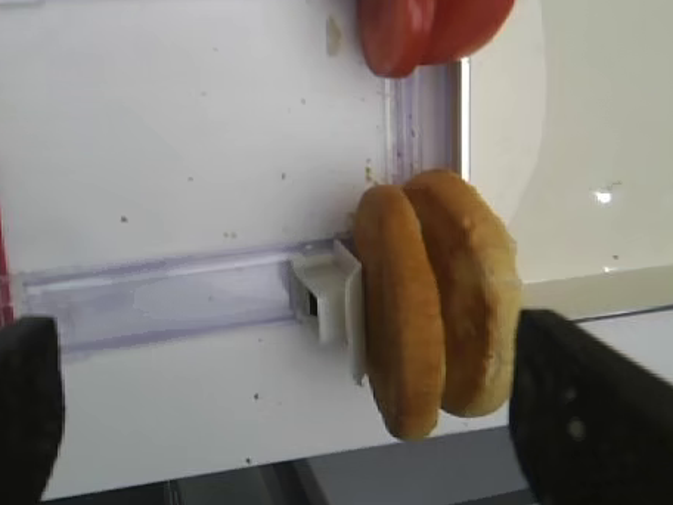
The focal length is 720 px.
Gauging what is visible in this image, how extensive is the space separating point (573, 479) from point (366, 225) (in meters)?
0.15

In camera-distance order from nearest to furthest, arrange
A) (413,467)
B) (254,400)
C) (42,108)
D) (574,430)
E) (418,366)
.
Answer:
(574,430), (418,366), (42,108), (254,400), (413,467)

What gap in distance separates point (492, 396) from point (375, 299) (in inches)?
1.91

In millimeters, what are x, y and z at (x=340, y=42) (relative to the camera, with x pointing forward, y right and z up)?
(283, 2, 83)

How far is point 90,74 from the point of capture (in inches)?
10.31

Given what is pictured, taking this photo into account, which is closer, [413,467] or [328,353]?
[328,353]

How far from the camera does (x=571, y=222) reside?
33.0cm

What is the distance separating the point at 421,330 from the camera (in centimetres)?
22.2

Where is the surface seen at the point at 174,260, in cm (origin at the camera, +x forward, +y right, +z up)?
(29.0, -6.6, -0.3)

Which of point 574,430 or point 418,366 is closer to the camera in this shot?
point 574,430

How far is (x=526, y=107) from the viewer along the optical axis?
30.9 centimetres

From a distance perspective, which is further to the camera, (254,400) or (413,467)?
(413,467)

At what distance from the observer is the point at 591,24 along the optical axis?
1.001 ft

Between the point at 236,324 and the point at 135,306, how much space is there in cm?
4.3

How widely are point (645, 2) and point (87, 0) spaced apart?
227 mm

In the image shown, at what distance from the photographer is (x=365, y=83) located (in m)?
0.29

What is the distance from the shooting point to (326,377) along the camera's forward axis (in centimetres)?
32.3

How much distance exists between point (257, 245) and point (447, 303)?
0.283 ft

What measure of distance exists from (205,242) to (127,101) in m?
0.06

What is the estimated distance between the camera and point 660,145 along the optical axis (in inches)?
12.97

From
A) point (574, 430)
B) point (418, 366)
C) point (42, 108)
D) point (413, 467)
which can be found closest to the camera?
point (574, 430)

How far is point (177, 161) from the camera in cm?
27.9

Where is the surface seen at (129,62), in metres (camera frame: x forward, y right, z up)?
(0.264, -0.078, 0.071)
